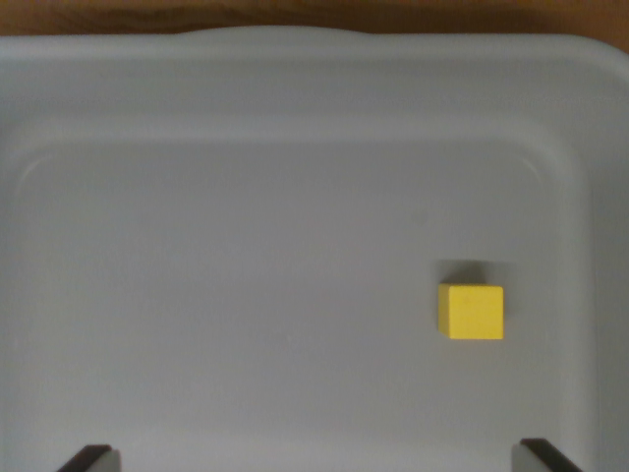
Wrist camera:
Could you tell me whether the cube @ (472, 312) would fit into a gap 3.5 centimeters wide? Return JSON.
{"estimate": false}

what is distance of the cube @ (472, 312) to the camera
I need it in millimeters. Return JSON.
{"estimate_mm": 486}

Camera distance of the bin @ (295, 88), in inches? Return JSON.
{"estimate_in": 21.0}

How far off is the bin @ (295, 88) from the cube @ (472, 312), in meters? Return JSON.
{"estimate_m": 0.245}

